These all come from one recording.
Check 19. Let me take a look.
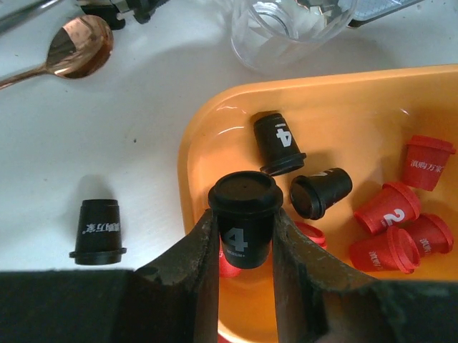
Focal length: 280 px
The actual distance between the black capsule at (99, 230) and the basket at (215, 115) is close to 10.8 cm.
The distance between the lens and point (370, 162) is 24.7 cm.
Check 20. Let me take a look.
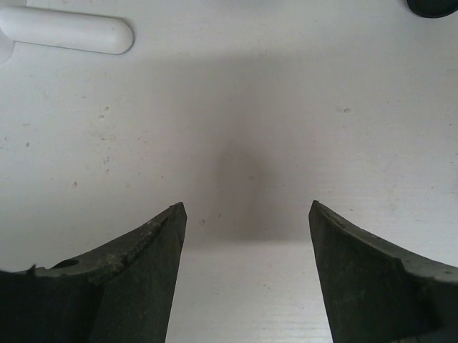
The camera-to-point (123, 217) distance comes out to 19.8 cm.
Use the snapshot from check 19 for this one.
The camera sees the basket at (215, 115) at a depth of 17.8 cm.
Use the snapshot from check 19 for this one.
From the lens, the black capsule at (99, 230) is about 18.4 cm away.
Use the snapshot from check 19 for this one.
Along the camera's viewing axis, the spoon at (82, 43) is 19.3 cm out.
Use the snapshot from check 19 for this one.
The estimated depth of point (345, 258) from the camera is 23.9 cm.
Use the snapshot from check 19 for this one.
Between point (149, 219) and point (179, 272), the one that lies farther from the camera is point (149, 219).
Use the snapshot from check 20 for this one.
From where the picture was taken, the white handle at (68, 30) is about 20.5 cm away.
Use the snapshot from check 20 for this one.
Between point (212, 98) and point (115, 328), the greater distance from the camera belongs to point (212, 98).
